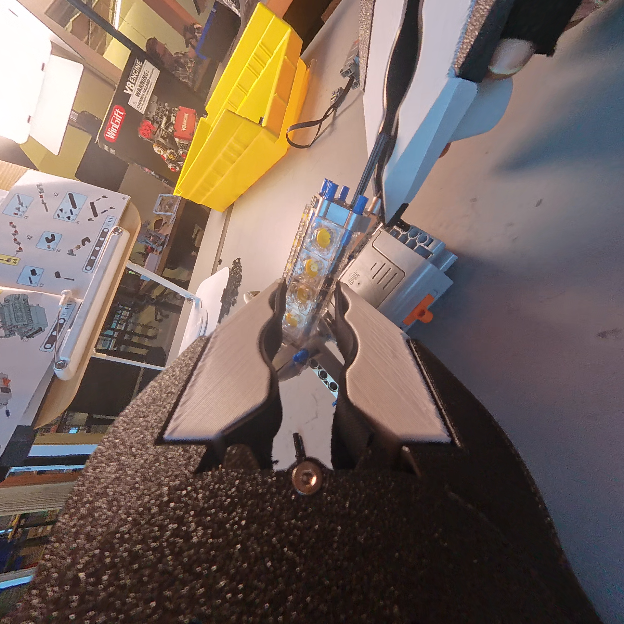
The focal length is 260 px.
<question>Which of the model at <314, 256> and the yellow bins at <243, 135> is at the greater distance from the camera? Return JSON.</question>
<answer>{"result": "yellow bins"}</answer>
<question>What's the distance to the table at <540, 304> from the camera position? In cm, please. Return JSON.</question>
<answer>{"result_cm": 12}</answer>
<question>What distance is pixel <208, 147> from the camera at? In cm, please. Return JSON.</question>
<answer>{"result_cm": 42}</answer>
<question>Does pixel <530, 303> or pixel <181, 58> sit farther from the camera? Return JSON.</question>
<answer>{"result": "pixel <181, 58>"}</answer>
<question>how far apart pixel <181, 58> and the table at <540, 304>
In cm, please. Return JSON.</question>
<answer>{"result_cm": 377}</answer>
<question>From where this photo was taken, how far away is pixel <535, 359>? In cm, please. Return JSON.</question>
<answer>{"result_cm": 12}</answer>
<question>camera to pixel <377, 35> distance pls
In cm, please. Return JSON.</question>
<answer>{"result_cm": 13}</answer>
